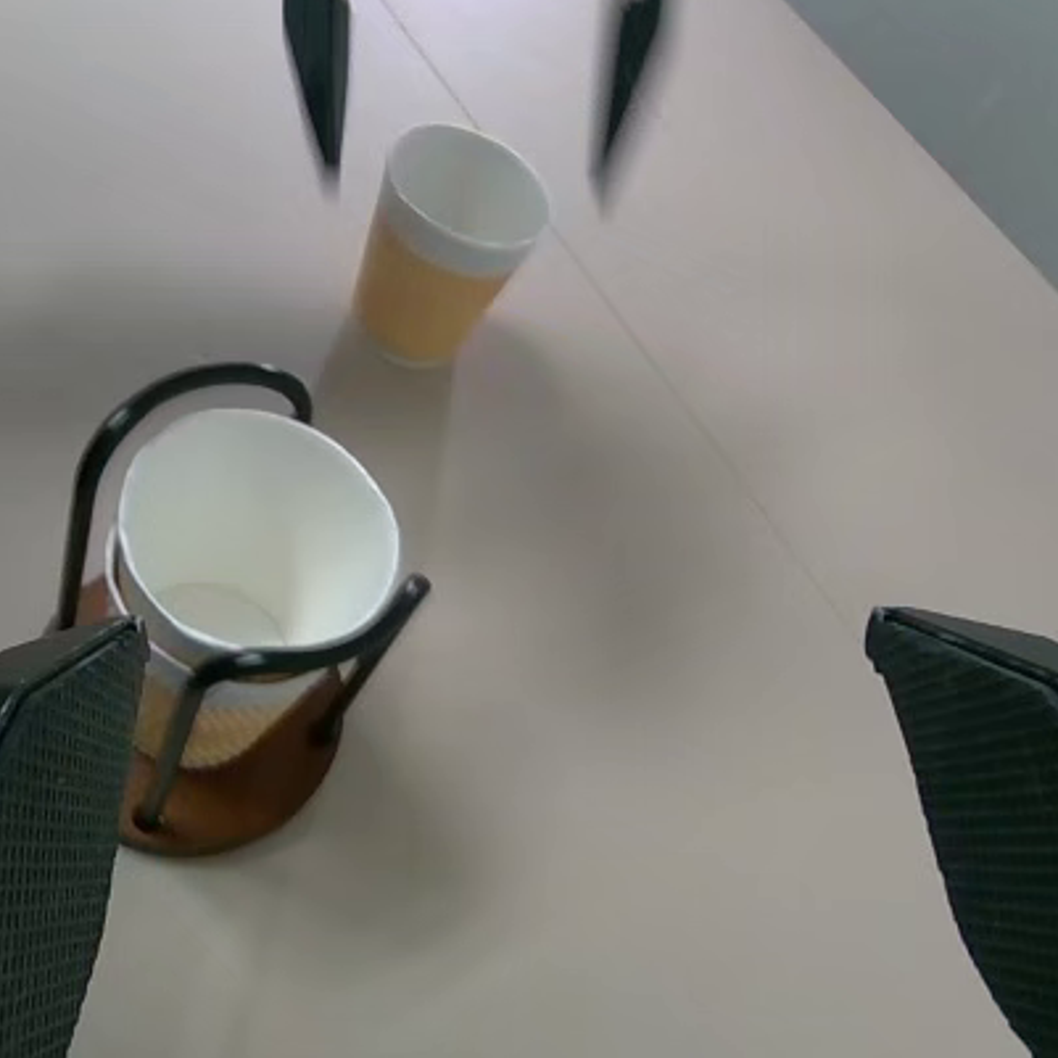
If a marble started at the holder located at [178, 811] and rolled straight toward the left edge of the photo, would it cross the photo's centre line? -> No
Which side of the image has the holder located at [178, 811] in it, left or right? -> Left
